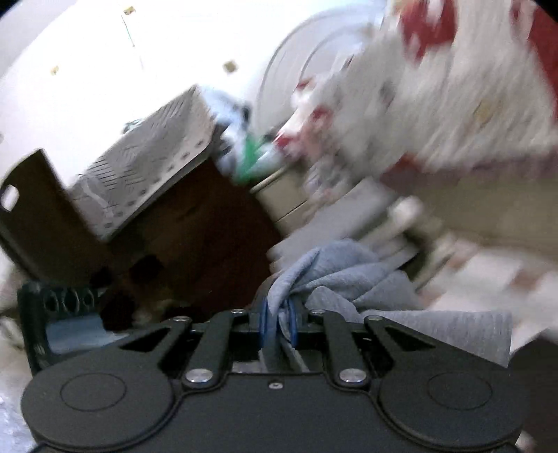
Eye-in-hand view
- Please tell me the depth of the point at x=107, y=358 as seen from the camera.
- Roughly 6.0 cm from the viewpoint.
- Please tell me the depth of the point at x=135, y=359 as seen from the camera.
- Roughly 6.2 cm from the viewpoint.
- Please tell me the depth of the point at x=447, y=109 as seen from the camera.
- Roughly 37.7 cm from the viewpoint.
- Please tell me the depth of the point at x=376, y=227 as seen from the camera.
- Roughly 46.9 cm from the viewpoint.
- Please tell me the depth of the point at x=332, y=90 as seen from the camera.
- Roughly 74.3 cm from the viewpoint.
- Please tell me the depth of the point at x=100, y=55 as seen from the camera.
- Roughly 106.6 cm from the viewpoint.
